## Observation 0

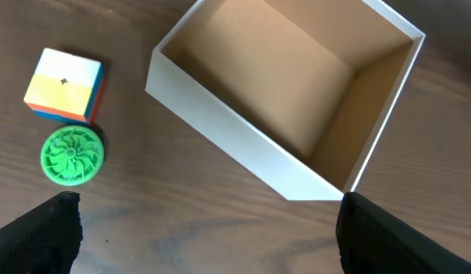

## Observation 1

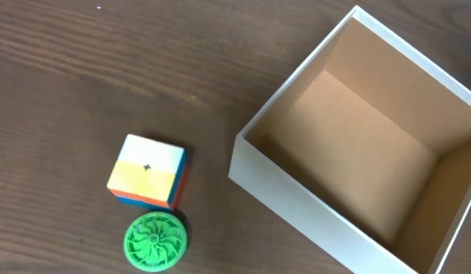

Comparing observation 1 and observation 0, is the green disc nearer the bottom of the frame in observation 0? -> No.
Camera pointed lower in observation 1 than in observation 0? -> No.
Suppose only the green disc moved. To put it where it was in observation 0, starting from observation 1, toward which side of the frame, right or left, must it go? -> Left.
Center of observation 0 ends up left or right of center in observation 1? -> Right.
